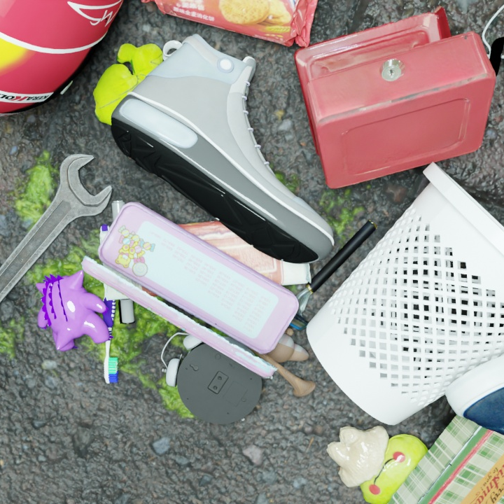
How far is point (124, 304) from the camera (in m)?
0.72
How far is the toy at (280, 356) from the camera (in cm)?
70.9
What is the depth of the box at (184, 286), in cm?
63.5
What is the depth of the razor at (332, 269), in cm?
70.4
